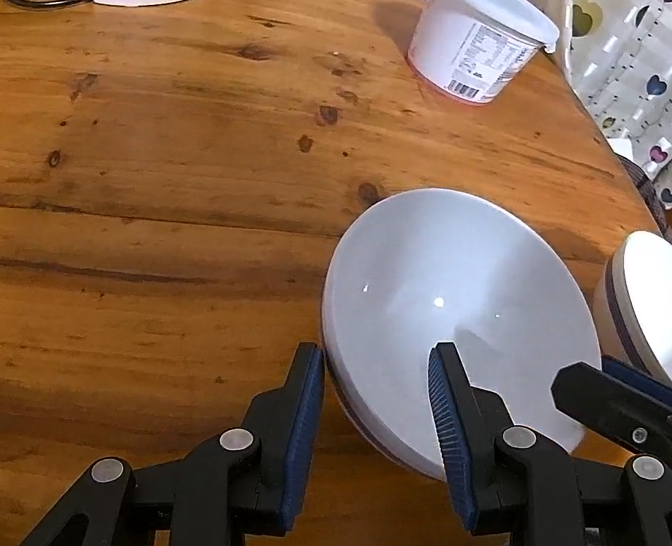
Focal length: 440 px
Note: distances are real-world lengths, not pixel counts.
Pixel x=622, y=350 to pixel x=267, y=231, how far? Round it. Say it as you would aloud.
eighteen centimetres
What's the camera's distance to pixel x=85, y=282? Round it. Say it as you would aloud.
sixteen centimetres
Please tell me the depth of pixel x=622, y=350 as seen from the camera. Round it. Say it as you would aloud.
seventeen centimetres
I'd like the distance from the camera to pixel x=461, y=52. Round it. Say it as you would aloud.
twenty-nine centimetres
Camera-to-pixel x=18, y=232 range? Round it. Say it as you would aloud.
sixteen centimetres
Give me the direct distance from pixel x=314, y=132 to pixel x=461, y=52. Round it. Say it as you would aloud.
fourteen centimetres
